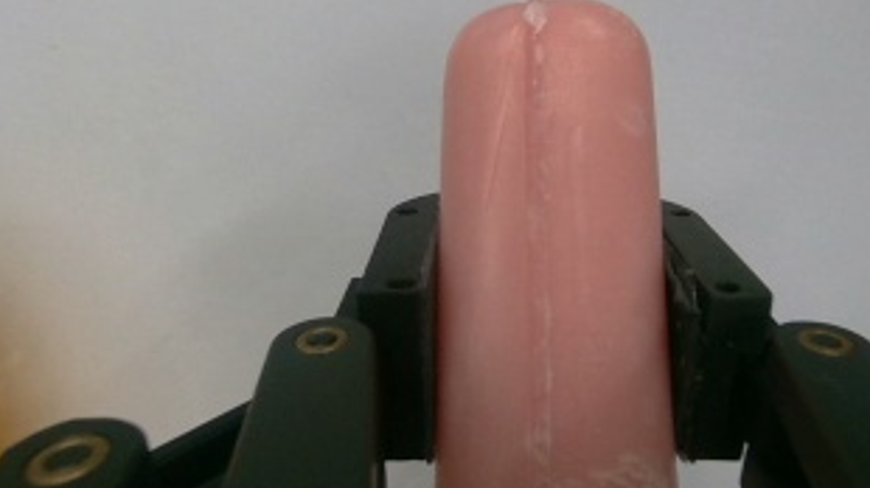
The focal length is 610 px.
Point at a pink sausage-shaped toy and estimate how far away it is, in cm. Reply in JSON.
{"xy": [554, 419], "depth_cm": 7.5}
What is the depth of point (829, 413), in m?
0.063
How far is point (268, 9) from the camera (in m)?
0.216
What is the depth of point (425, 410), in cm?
8.3
